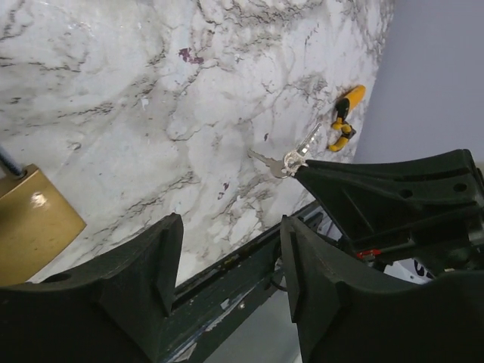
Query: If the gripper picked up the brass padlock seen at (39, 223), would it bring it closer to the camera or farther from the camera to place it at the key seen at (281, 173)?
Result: Farther
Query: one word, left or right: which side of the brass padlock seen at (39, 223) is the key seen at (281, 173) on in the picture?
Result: Right
